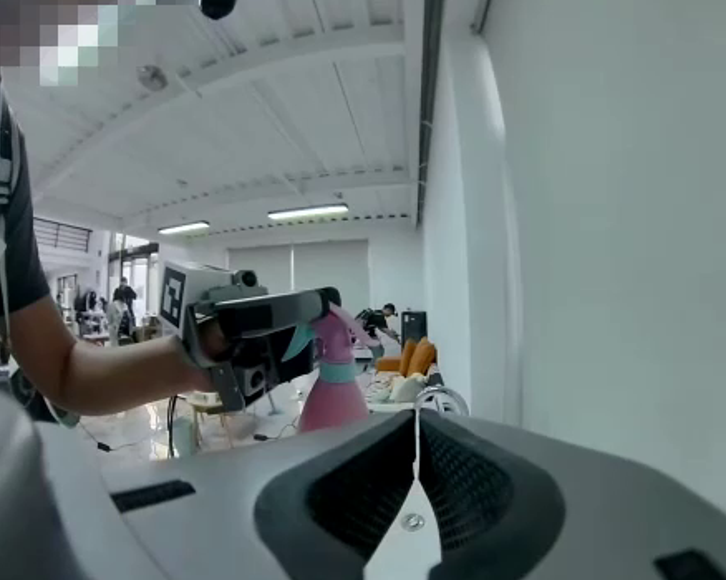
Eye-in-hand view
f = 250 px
- Estimate the depth separation of the point at [251, 436] relative to the bottle at pixel [330, 378]. A rough figure will do. Use a full sentence.
- The depth gap between the bottle at pixel [330, 378] and the farther point at [251, 436] is 1.9 m.
- What's the distance to the point at [272, 103] from the camera position? A rough figure will do. Use a full sentence.
- Along the camera's viewing axis, the point at [272, 103] is 1.7 m out.
- Is the point at [347, 168] at less than 2.3 m from the camera?
- Nope.
- Give the depth of the point at [395, 140] relative to the camera. A rough figure will do. Use a full sentence.
- Looking through the camera, the point at [395, 140] is about 2.2 m away.
- In terms of distance to the camera, which is greater: the point at [541, 390] or the point at [503, 309]? Use a full sentence.
- In this photo, of the point at [541, 390] and the point at [503, 309], the more distant one is the point at [503, 309].
